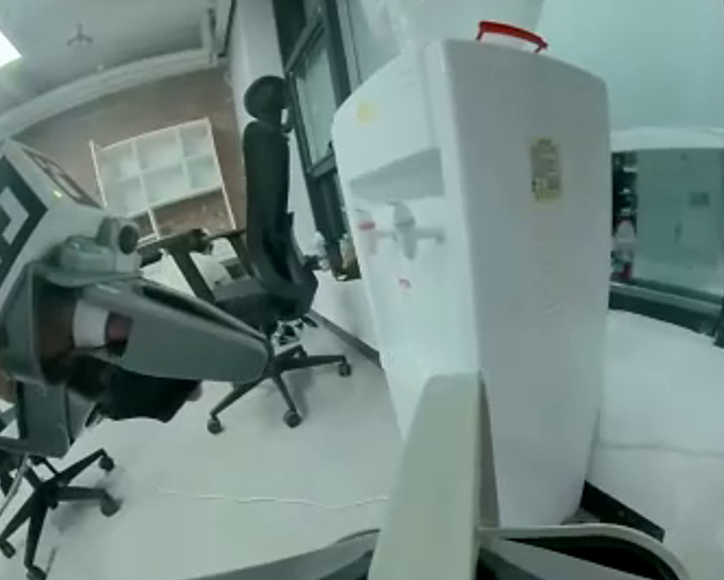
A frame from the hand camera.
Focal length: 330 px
handle position in the image: column 426, row 550
